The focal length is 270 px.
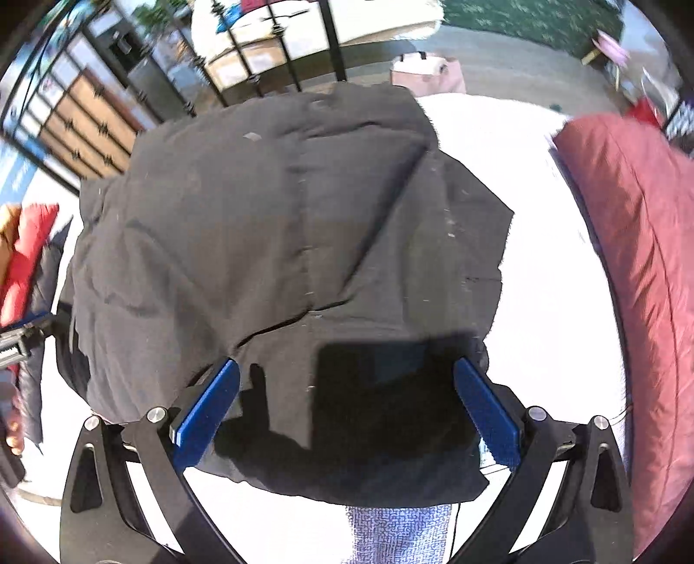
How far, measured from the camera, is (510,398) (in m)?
0.07

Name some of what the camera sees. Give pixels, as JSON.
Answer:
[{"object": "maroon garment", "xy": [641, 260]}, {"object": "blue patterned cloth", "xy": [400, 533]}]

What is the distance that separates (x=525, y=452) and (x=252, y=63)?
1.25 meters

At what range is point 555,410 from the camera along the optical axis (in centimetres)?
12.9

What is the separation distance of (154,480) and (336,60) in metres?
0.74

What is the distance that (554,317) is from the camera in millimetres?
149

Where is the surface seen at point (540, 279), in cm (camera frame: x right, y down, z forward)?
(14.4, -0.5, 16.0)

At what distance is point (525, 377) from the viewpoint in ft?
0.47

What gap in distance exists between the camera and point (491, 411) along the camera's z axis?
76 millimetres

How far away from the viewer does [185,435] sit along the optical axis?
63 mm

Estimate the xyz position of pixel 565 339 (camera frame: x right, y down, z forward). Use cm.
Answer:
(15.9, 3.9, 14.2)

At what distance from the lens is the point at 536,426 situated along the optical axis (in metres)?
0.06

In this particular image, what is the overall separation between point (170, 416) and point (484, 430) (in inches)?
4.29

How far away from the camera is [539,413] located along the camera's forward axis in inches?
2.48

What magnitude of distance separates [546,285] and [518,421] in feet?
0.46
